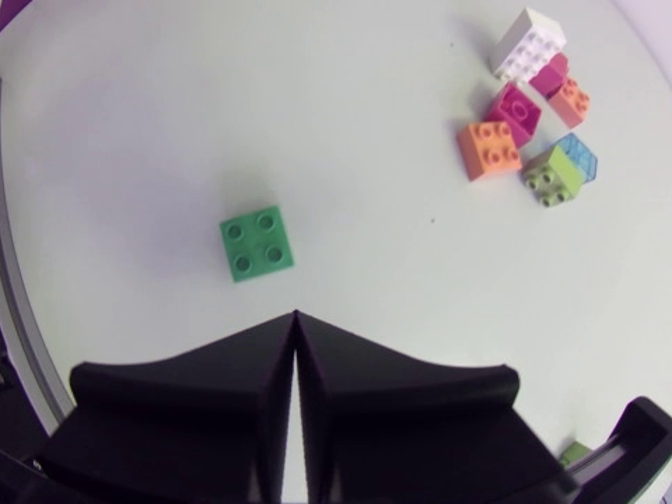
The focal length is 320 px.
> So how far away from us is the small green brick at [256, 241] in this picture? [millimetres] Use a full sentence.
The z-distance from the camera to the small green brick at [256, 241] is 155 millimetres.
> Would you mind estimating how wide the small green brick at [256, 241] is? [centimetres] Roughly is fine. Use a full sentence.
The estimated width of the small green brick at [256, 241] is 3 centimetres.
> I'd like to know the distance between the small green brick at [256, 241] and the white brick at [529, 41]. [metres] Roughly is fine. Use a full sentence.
Measured in 3D, the distance from the small green brick at [256, 241] to the white brick at [529, 41] is 0.21 metres.
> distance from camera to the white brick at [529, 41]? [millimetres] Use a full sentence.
The distance from the camera to the white brick at [529, 41] is 137 millimetres.
